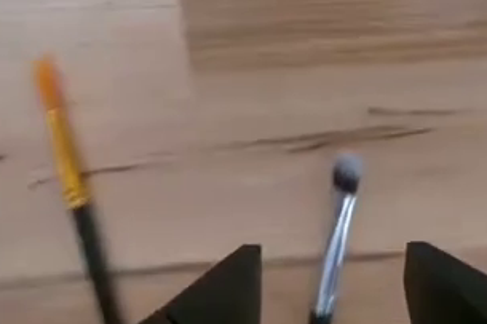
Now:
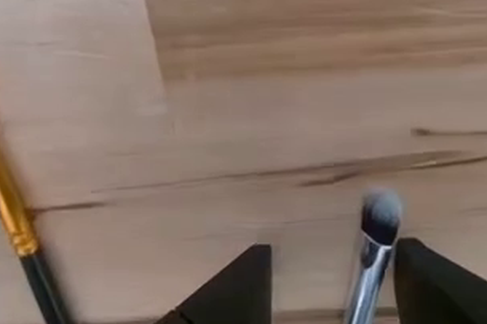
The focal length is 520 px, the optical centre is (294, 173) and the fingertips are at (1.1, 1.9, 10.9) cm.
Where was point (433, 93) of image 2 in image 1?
[382, 83]
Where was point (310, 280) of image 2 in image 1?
[295, 229]
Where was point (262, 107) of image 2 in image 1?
[262, 92]
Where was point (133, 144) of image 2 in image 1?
[166, 120]
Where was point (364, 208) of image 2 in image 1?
[334, 170]
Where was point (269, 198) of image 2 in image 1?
[264, 162]
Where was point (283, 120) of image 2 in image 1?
[276, 102]
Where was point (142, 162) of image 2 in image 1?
[172, 133]
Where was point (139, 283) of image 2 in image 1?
[165, 232]
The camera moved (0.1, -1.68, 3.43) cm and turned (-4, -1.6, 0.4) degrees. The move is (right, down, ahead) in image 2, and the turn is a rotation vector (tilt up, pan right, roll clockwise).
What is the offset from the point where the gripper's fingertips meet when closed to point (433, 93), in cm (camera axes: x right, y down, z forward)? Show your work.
Same point in image 1: (382, 83)
Lens distortion: small
Without the rotation = (382, 83) rotated by (4, 1.6, -0.4) degrees = (398, 44)
Disparity in y = 44 - 93 = -49 px
Pixels from centre = 44 - 173 = -129 px
Depth = (focal length × move down - pixels from centre × move ahead) / disparity = (520 × (-1.68) - (-129) × 3.43) / (-49) = (-873.6 - (-442.47)) / (-49) = -431.13 / (-49) = 8.8 cm
Right of the camera = (x - centre x) × depth / focal length = (433 - 294) × 8.8 / 520 = 2.4 cm
Down from the camera = (y - centre y) × depth / focal length = (93 - 173) × 8.8 / 520 = -1.4 cm
From the fingertips = (right, down, depth) - fingertips = (2.4, -1.4, 8.8) - (1.1, 1.9, 10.9) = (1.3, -3.3, -2.1) cm
Between the fingers? no
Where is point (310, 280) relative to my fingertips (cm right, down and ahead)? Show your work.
Same point in image 1: (295, 229)
Lens distortion: small
Without the rotation = (295, 229) rotated by (4, 1.6, -0.4) degrees = (310, 192)
Disparity in y = 192 - 280 = -88 px
Pixels from centre = 192 - 173 = 19 px
Depth = (focal length × move down - pixels from centre × move ahead) / disparity = (520 × (-1.68) - 19 × 3.43) / (-88) = (-873.6 - 65.17) / (-88) = -938.77 / (-88) = 10.7 cm
Right of the camera = (x - centre x) × depth / focal length = (310 - 294) × 10.7 / 520 = 0.3 cm
Down from the camera = (y - centre y) × depth / focal length = (280 - 173) × 10.7 / 520 = 2.2 cm
From the fingertips = (right, down, depth) - fingertips = (0.3, 2.2, 10.7) - (1.1, 1.9, 10.9) = (-0.8, 0.3, -0.2) cm
Between the fingers? yes
